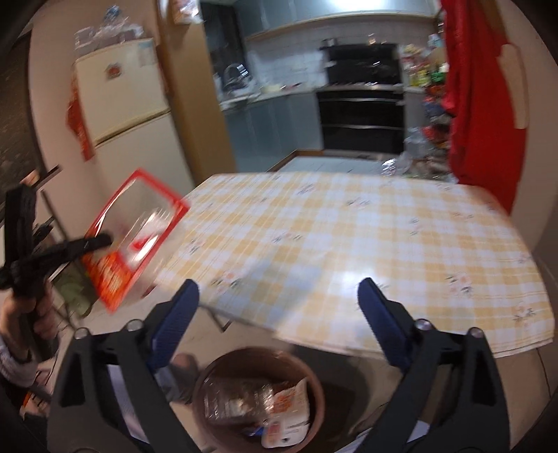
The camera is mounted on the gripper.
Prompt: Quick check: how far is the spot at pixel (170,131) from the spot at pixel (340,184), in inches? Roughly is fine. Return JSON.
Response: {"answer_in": 38}

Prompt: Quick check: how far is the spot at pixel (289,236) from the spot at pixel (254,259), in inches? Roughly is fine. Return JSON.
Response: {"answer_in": 4}

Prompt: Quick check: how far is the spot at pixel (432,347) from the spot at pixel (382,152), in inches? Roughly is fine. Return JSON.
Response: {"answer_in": 89}

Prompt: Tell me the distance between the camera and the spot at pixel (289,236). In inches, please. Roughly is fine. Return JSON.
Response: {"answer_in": 20}

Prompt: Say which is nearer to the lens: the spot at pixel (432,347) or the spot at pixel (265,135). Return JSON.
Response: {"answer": "spot at pixel (432,347)"}

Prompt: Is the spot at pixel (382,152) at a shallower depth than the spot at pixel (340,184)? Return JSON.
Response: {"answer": false}

